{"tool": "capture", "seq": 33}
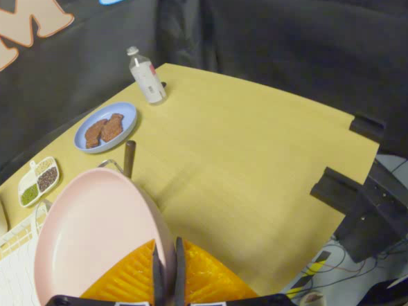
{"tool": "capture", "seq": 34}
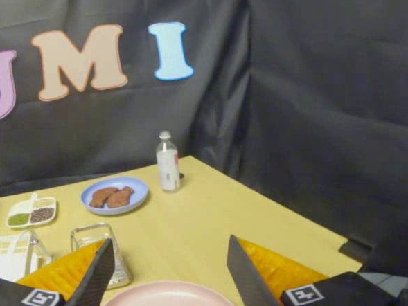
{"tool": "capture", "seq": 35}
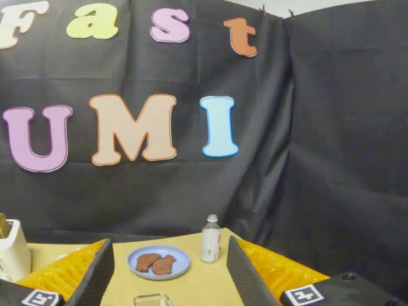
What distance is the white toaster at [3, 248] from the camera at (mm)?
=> 345
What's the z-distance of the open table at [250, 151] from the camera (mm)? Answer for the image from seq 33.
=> 409
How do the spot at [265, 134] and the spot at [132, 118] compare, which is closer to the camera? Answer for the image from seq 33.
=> spot at [265, 134]
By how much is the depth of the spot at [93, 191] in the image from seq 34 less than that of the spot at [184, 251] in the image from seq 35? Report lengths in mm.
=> 123
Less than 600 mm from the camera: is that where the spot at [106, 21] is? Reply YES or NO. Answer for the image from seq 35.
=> NO
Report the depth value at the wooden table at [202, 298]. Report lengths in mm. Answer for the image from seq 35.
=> 477
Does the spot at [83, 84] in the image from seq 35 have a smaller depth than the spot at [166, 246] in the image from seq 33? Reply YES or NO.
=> NO
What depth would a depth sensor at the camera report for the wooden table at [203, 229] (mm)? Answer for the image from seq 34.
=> 466
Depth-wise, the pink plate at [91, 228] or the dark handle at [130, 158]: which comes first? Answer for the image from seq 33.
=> pink plate
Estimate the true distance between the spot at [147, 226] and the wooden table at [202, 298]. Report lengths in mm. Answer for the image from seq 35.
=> 533
